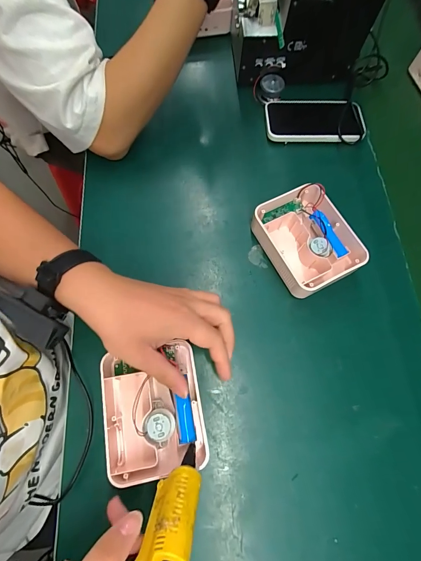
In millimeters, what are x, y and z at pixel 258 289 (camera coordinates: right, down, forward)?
(62, 11, 399)

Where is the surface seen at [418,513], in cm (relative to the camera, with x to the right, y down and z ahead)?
(21.8, 24.4, 33.3)

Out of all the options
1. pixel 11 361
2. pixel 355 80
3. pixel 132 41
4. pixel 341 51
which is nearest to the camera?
pixel 11 361

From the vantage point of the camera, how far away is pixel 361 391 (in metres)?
0.368

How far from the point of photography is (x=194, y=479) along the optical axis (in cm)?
27.7

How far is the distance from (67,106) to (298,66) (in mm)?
350

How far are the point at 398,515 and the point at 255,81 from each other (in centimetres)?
58.5

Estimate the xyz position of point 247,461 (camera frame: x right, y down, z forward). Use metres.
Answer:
(0.041, 0.197, 0.344)

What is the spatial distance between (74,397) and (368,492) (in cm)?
46.0

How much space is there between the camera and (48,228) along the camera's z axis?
340mm

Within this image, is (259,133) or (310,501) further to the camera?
(259,133)

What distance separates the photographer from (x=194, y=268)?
40.5 cm

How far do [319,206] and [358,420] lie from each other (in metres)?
0.260

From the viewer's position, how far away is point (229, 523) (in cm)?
32.6

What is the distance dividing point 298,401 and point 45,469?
0.303 m

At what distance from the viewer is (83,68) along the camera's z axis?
34.5cm

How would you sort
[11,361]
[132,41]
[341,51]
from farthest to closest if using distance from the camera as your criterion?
[341,51] > [132,41] > [11,361]

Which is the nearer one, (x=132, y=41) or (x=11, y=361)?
(x=11, y=361)

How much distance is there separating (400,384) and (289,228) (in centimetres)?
22.9

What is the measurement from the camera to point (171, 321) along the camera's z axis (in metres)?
0.297

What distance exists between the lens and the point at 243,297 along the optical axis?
0.394m

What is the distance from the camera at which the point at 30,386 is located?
0.332 metres
